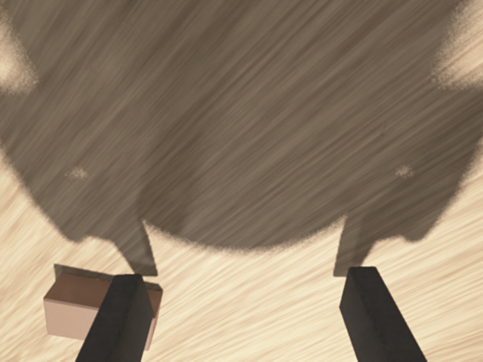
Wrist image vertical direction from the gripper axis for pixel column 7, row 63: up
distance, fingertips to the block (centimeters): 6.3
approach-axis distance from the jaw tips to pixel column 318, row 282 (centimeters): 1.1
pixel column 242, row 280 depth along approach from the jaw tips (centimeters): 1.2
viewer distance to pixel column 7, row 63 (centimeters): 7.5
